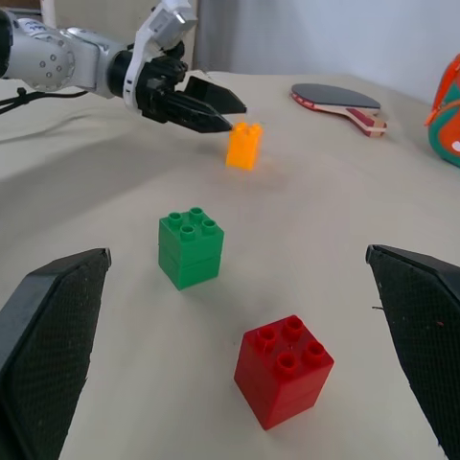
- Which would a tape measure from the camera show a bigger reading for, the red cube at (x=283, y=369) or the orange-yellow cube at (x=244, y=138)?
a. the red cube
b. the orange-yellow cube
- b.
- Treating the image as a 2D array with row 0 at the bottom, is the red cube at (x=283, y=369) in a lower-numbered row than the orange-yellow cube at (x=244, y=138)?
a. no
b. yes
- b.
